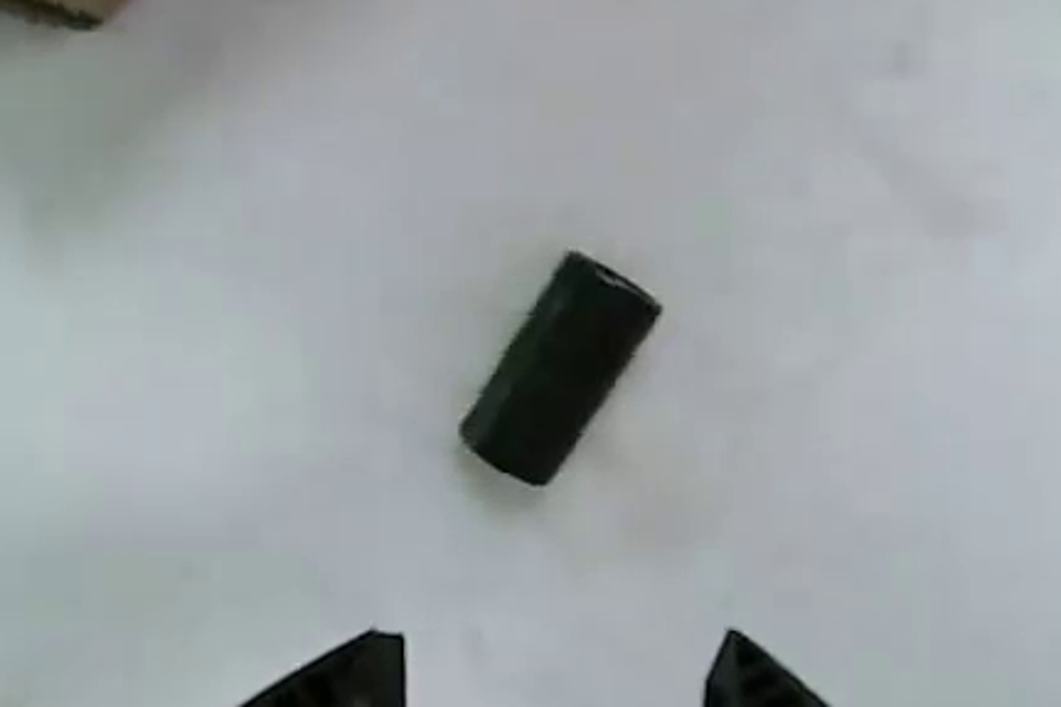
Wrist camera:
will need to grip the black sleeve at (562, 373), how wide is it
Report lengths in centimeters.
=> I'd put it at 1.8cm.
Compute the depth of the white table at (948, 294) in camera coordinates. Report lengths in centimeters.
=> 18.0cm from the camera.
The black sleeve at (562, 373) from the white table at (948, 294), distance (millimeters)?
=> ~64mm
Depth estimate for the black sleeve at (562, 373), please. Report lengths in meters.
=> About 0.177m.
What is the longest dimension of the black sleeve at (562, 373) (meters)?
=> My estimate is 0.036m.
